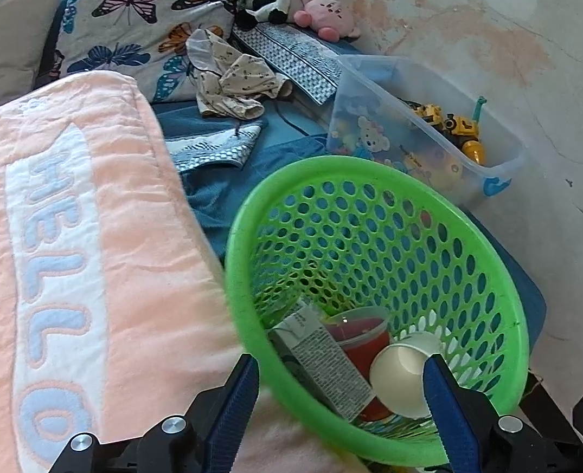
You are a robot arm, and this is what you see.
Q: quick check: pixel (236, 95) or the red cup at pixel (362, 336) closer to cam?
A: It looks like the red cup at pixel (362, 336) is nearer.
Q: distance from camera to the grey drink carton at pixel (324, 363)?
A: Approximately 270 millimetres.
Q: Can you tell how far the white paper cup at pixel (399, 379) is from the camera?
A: I'd say 266 millimetres.
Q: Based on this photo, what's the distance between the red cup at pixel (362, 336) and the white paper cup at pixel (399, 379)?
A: 59 millimetres
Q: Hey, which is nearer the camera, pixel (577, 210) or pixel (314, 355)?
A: Pixel (314, 355) is in front.
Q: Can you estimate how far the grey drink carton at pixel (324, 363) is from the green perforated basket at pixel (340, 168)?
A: 176 millimetres or so.
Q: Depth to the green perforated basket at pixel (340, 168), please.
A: Around 305 millimetres.
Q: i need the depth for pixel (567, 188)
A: Depth: 588 millimetres.
